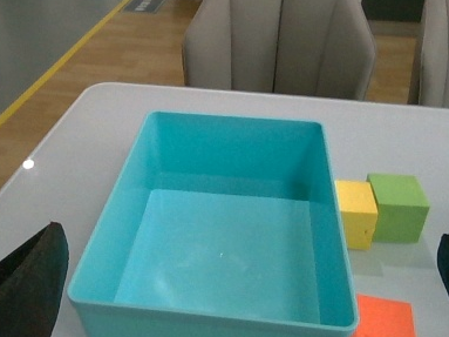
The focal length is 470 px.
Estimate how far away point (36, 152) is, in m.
0.76
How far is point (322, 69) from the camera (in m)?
1.01
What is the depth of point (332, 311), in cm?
44.0
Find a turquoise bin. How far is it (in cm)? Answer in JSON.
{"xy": [213, 271], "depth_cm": 54.1}
